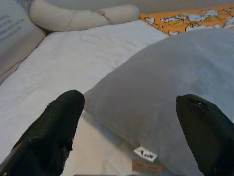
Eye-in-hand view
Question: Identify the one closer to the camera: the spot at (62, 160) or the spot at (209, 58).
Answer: spot at (62, 160)

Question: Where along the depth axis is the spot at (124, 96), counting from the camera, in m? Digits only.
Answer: 0.223

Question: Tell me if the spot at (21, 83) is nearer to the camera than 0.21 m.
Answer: no

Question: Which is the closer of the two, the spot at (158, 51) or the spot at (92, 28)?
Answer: spot at (158, 51)

